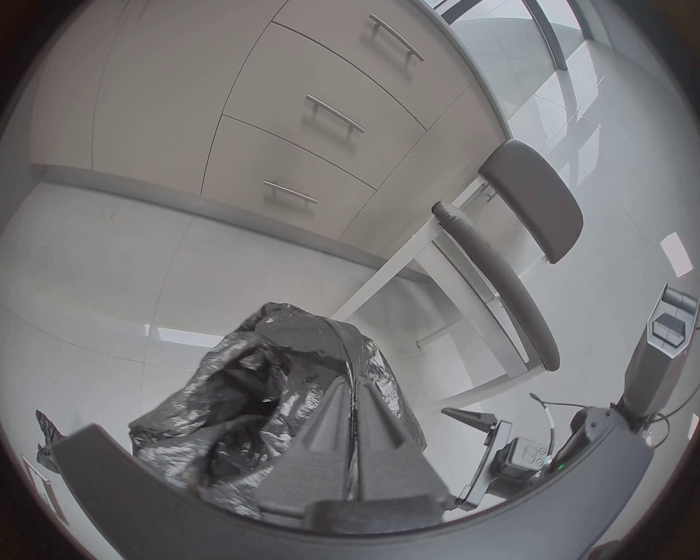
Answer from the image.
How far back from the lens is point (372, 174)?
Close to 48.8 cm.
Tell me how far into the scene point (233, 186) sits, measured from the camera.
41.4 cm, roughly.
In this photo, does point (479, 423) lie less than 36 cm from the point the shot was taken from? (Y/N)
Y.
